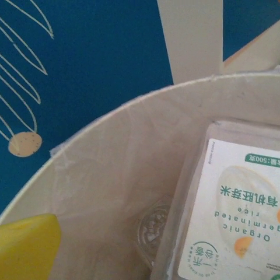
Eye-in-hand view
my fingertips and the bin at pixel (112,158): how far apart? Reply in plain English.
Close to 84 mm.
